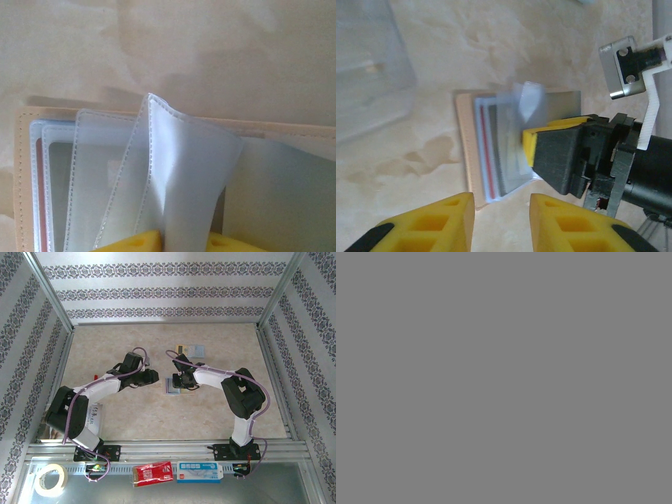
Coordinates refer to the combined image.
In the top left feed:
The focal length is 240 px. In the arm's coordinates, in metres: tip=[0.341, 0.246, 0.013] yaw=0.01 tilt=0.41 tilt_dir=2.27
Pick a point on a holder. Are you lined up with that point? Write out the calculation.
Holder: pixel (21, 198)
Spot straight below the gripper: (178, 242)
Gap right in the picture ≈ -0.076 m
Gap up in the picture ≈ 0.011 m
Picture right, in the arm's axes = (cos(yaw), sin(yaw)) = (cos(0.01), sin(0.01)) = (1.000, 0.010)
Picture up, in the arm's axes = (-sin(yaw), cos(yaw)) = (-0.010, 1.000)
Move = gap right · picture right + gap up · picture up = -0.076 · (1.000, 0.010) + 0.011 · (-0.010, 1.000) = (-0.076, 0.010) m
Target = tip + move = (0.341, 0.246) + (-0.076, 0.010) = (0.265, 0.256) m
Distance to move = √((-0.076)² + 0.010²) = 0.077 m
Lined up (within 0.02 m)? 0.077 ≥ 0.02, so no
